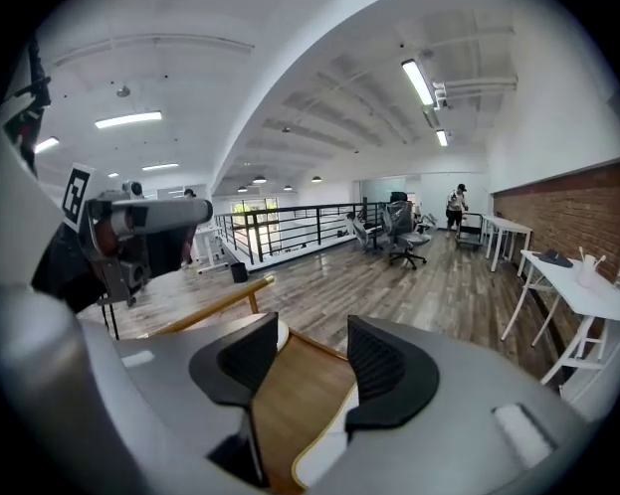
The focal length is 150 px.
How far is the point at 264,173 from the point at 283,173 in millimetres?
752

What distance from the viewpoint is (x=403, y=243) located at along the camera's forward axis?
2.07 metres

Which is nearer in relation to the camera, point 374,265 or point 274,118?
point 374,265

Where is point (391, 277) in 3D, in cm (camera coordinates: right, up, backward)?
(113.6, -43.1, -192.8)

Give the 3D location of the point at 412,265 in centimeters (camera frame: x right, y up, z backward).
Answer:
(168.5, -31.6, -218.7)

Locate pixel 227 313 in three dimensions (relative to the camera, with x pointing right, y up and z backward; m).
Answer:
(-0.882, -0.714, -1.429)

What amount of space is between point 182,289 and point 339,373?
2610mm

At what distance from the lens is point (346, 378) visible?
268mm

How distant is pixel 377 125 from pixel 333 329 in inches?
216.66

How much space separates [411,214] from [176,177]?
727.3 cm

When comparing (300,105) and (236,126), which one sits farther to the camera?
(300,105)

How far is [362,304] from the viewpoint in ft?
4.87

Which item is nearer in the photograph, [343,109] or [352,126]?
[343,109]

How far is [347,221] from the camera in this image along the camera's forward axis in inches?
117.56

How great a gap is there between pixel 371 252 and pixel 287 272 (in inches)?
69.58

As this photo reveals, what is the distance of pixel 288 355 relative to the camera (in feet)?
1.11

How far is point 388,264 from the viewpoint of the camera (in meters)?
2.34

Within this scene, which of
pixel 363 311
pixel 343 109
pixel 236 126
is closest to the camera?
pixel 363 311

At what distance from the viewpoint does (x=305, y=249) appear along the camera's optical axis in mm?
3208

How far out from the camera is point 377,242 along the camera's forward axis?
276.8 centimetres

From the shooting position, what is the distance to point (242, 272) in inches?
82.88

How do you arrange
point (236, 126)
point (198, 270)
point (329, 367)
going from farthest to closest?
point (198, 270), point (236, 126), point (329, 367)

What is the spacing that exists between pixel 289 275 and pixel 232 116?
3.03 meters
